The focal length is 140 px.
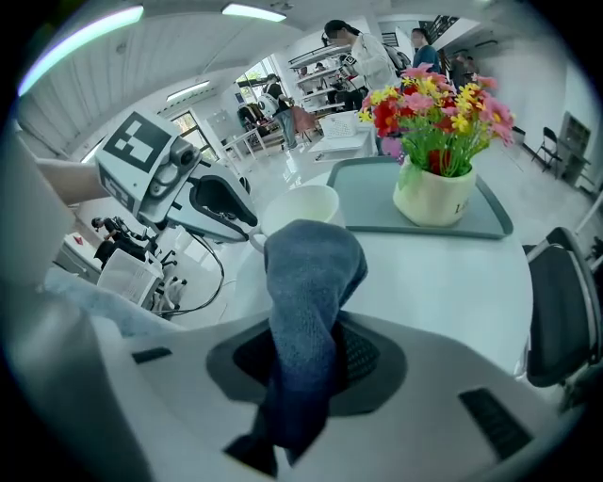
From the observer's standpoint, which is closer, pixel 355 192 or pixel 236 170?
pixel 355 192

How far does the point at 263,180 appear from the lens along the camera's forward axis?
2.146m

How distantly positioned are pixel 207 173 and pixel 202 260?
1.708 meters

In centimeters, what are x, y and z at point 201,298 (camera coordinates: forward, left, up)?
(109.0, 96.8, -55.5)

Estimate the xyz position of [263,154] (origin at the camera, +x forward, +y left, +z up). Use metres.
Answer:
(3.183, 1.059, 2.109)

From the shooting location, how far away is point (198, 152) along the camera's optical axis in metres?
0.127

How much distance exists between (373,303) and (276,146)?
13.489 feet

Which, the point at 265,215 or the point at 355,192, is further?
the point at 355,192

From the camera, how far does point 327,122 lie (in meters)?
1.124

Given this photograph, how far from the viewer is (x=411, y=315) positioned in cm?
11.6

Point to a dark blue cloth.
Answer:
[306,320]

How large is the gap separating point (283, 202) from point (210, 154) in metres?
5.003

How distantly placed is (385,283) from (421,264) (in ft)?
0.173

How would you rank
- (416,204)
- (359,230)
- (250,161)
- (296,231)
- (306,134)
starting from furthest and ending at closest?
1. (250,161)
2. (306,134)
3. (359,230)
4. (416,204)
5. (296,231)

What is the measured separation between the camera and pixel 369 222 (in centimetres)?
20.6

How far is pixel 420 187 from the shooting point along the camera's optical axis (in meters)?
0.136

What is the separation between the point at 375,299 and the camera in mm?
140

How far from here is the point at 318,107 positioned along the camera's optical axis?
7.949 feet
